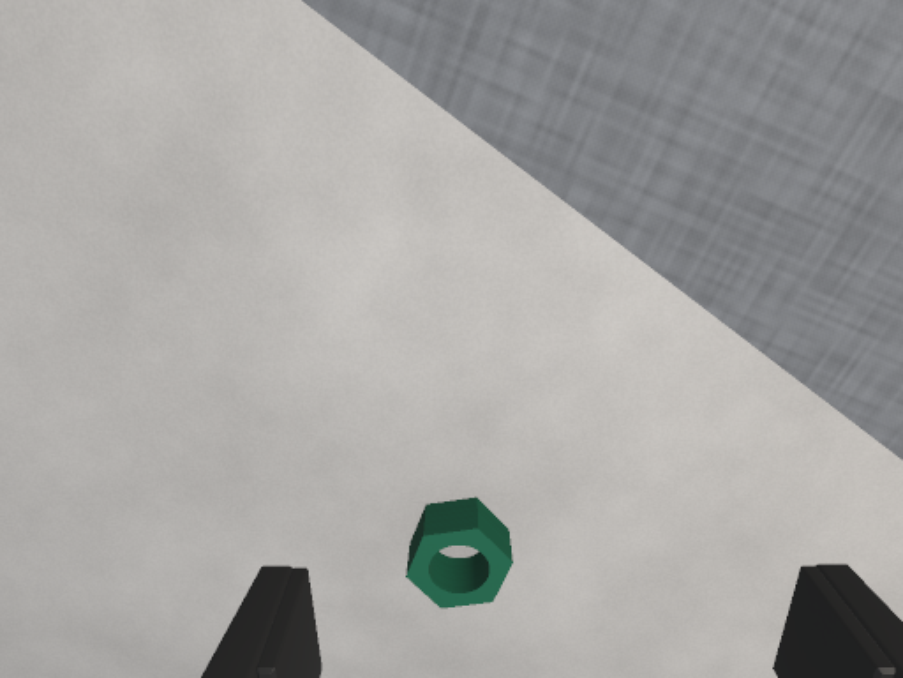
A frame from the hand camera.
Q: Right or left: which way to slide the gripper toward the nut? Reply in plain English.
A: I'd say left.
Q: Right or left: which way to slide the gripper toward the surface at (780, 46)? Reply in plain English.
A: I'd say right.
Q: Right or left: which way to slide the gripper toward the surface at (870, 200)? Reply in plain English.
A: I'd say right.
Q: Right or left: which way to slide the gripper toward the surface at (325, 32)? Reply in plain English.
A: I'd say left.
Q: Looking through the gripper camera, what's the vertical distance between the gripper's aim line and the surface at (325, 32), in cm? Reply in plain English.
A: The surface at (325, 32) is 8.9 cm up.
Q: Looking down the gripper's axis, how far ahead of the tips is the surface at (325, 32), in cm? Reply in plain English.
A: 6.9 cm more.
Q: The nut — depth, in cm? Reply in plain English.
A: I'd estimate 16.5 cm.
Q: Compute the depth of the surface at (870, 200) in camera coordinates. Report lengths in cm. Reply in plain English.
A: Looks like 13.2 cm.
